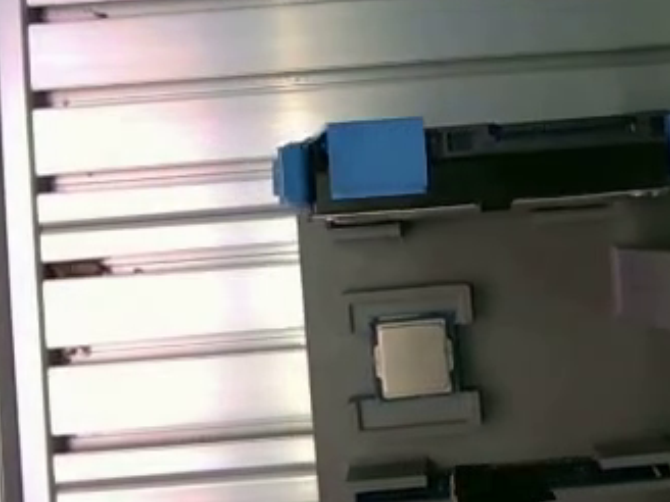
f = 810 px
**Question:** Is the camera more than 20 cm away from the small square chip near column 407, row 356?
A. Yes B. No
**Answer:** A

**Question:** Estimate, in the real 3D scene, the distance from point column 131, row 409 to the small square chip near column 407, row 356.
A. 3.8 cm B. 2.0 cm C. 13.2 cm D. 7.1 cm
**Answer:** C

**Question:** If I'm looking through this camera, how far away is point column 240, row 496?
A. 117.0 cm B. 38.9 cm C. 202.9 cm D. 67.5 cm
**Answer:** B

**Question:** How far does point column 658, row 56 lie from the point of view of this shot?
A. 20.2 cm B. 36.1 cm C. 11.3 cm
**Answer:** B

